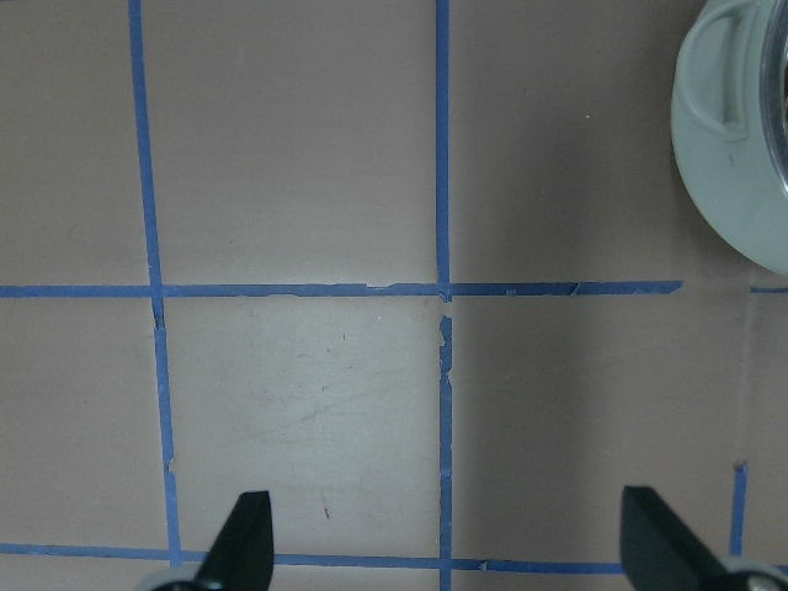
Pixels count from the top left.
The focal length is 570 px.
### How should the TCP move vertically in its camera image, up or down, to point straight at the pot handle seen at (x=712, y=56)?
Up

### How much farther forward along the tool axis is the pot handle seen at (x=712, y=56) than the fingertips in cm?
19.0 cm

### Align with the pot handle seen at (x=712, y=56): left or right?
Right

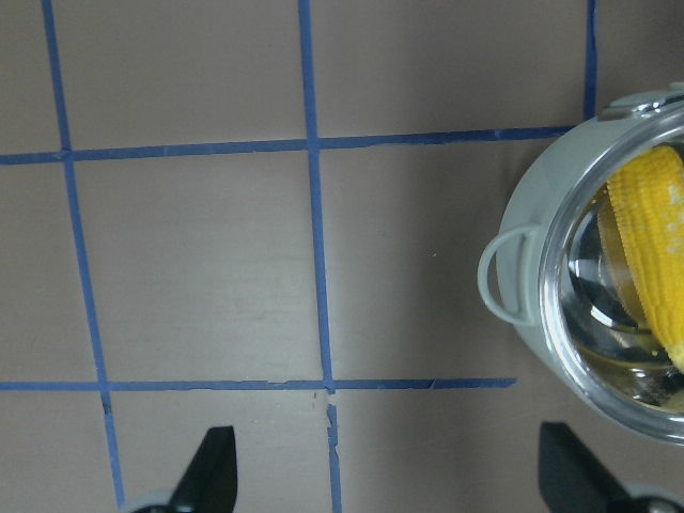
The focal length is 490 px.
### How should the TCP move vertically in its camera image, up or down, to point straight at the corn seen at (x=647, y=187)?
Up

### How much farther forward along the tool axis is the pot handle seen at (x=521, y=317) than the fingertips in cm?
19.8 cm

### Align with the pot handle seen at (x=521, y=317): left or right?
Right

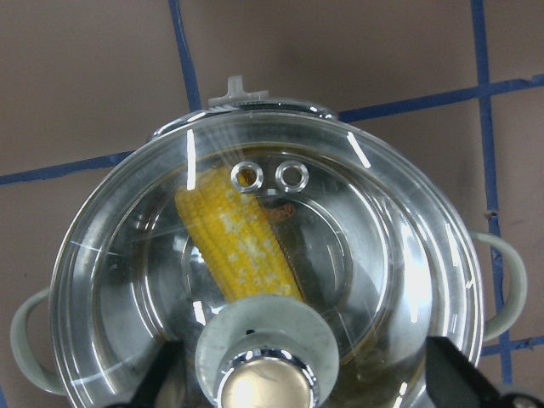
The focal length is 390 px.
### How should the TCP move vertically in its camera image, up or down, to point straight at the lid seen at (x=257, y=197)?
Up

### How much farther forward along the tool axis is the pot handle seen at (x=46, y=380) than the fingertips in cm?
7.8 cm

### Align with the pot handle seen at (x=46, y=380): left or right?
Left

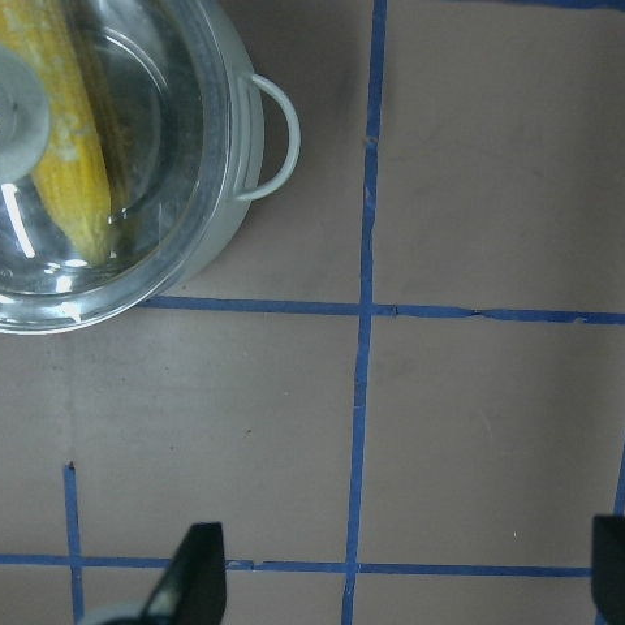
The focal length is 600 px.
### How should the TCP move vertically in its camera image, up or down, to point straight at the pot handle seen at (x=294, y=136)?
Up

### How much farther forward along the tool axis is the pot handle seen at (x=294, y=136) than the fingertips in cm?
19.8 cm

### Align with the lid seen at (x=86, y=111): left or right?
Left

